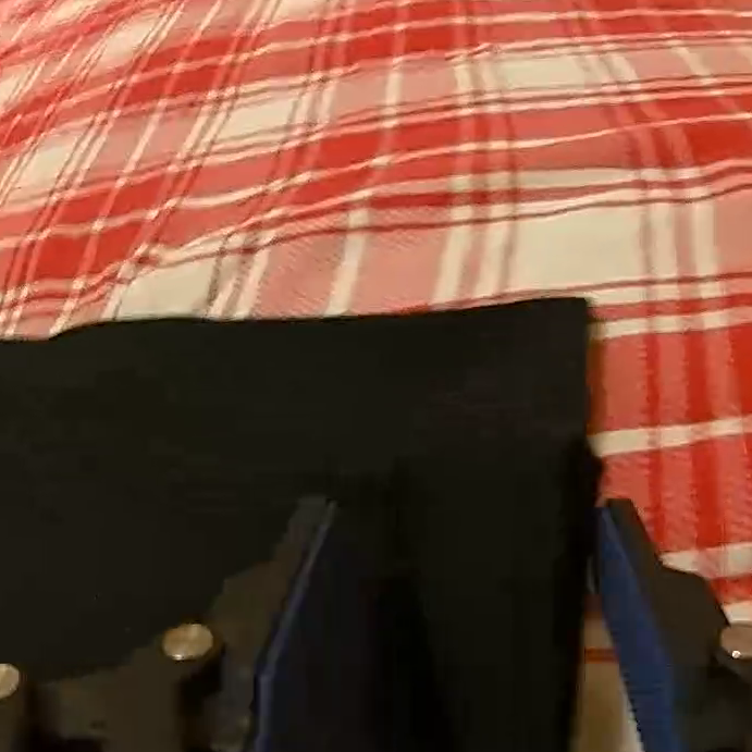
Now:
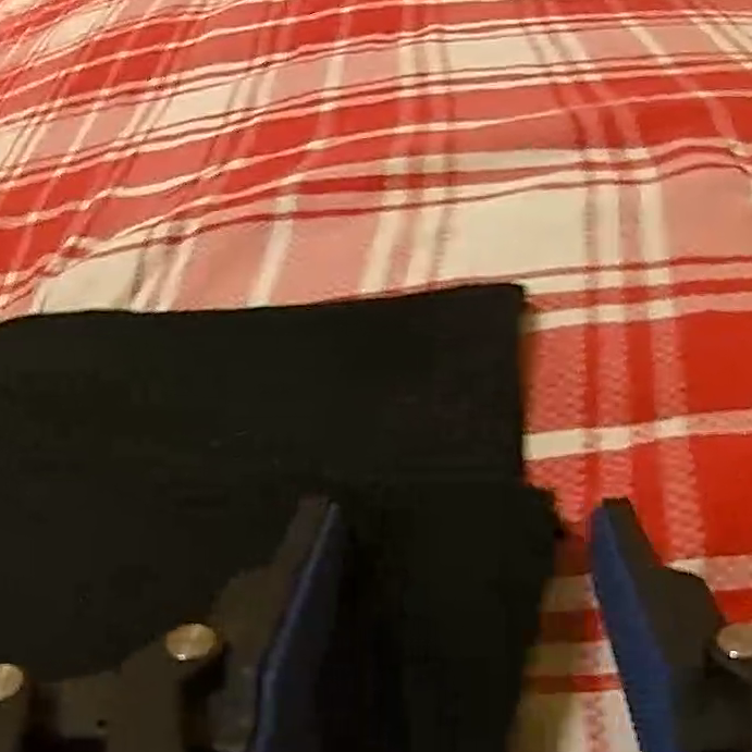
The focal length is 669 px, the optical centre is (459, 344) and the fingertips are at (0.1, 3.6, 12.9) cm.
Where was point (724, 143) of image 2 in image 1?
out of view
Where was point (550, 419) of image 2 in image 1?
[616, 419]
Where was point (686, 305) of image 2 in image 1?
[736, 316]
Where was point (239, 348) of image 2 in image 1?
[300, 354]
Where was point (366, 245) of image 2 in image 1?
[437, 259]
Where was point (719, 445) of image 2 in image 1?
out of view
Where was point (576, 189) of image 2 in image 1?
[631, 207]
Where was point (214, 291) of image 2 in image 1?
[292, 300]
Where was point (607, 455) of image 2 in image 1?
[668, 451]
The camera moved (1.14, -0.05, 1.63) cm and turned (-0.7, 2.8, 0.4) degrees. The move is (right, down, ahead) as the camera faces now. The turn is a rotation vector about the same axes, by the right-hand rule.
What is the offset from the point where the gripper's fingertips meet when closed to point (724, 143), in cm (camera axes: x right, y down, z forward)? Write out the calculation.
Same point in image 1: out of view, so can't triangulate
Depth ≈ 22.9 cm
Right of the camera ≈ 9.9 cm
Down from the camera ≈ -7.6 cm
From the fingertips = (right, down, depth) − fingertips = (9.9, -7.6, 22.9) − (0.1, 3.6, 12.9) = (9.8, -11.2, 10.0) cm
Would closing now pinch that exact spot? no
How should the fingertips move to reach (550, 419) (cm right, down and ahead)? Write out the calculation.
Same point in image 1: (616, 419)
Lens distortion: too large to triangulate
Depth ≈ 16.1 cm
Right of the camera = (x − centre x) × depth ÷ focal length = (550 − 459) × 16.1 ÷ 669 = 2.2 cm
Down from the camera = (y − centre y) × depth ÷ focal length = (419 − 344) × 16.1 ÷ 669 = 1.8 cm
From the fingertips = (right, down, depth) − fingertips = (2.2, 1.8, 16.1) − (0.1, 3.6, 12.9) = (2.1, -1.8, 3.2) cm
Would closing now pinch that exact spot? no
